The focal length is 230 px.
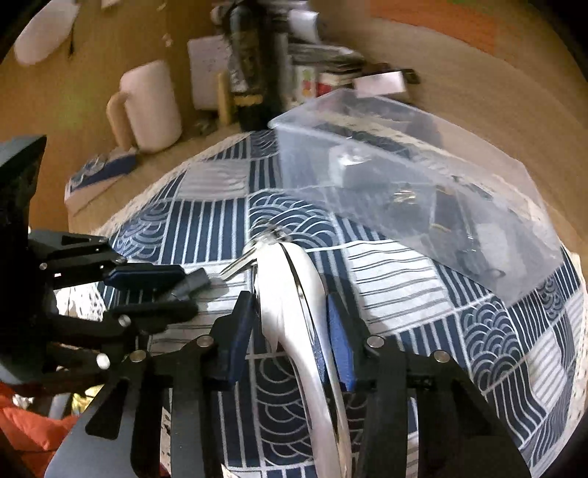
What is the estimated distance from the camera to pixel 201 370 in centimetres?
6.2

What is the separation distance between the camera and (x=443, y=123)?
0.189m

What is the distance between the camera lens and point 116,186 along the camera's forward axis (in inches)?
10.06

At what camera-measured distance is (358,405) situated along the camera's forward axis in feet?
0.332

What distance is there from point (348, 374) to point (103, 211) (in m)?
0.320

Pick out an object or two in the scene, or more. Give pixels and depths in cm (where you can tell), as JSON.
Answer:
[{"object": "key ring", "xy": [267, 232]}, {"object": "white mug", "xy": [154, 107], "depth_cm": 25.1}, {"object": "glossy white mouse", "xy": [294, 294], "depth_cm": 10.2}]

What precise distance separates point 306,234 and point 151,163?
0.272 m

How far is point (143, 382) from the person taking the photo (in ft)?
0.171

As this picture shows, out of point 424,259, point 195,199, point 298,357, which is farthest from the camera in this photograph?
point 195,199

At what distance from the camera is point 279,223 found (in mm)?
189

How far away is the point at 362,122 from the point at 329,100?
0.249 feet

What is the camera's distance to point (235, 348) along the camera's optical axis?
0.245ft

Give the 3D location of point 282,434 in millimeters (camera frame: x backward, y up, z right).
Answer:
(-93, -105, -3)

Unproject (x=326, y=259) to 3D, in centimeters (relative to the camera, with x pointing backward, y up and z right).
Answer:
(-16.6, -1.1, 2.8)

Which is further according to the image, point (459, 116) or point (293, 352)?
point (459, 116)

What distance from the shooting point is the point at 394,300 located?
14.3 centimetres

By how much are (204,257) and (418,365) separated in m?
0.159

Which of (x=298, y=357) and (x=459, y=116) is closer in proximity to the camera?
(x=298, y=357)
